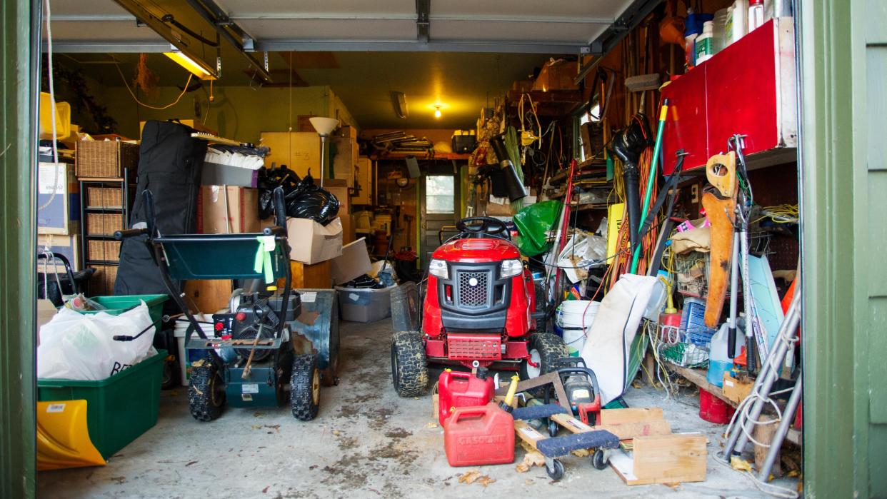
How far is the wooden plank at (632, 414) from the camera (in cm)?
256.1
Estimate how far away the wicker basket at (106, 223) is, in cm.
419.5
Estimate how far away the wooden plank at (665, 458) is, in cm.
216.0
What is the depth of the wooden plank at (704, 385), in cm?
282.8
